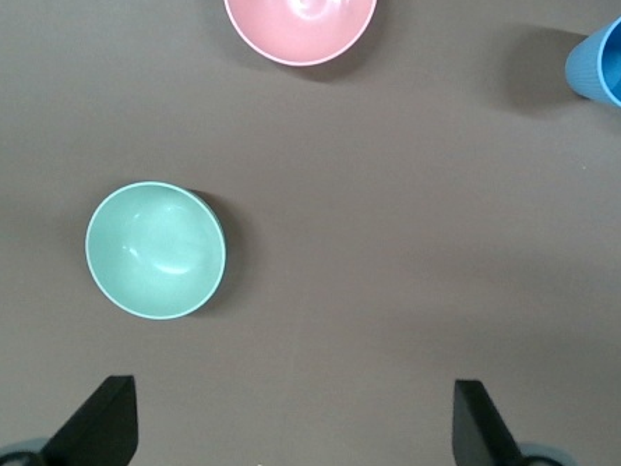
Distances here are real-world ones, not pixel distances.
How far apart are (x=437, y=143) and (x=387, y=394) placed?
27.5cm

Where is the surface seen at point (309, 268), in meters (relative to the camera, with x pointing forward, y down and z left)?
(0.569, 0.036, 0.001)

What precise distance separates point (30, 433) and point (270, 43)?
0.517 m

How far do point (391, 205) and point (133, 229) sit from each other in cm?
26.4

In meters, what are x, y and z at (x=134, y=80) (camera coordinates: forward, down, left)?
(0.540, -0.154, 0.176)

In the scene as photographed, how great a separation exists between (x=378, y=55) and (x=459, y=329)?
29.5cm

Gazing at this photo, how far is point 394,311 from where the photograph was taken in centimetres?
57.1

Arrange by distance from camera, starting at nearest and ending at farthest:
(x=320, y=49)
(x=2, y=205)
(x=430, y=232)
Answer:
(x=320, y=49)
(x=430, y=232)
(x=2, y=205)

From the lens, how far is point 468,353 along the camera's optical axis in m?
0.574

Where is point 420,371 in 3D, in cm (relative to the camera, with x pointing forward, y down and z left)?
(58.4, 14.8, -11.8)

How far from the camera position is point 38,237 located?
1.934 ft

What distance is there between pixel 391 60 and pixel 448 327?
28.0 cm

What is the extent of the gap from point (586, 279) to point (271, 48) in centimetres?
39.0

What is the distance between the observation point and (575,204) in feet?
1.729

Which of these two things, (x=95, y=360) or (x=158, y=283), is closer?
(x=158, y=283)

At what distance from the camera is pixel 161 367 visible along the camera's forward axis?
2.009ft

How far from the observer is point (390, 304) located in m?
0.569

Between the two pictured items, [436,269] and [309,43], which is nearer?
[309,43]

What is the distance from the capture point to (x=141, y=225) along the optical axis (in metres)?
0.562

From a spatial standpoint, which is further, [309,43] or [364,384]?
[364,384]

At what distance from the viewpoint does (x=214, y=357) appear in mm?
603

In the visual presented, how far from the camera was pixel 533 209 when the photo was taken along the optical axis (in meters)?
0.532

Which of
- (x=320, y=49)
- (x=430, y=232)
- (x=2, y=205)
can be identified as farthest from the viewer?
(x=2, y=205)
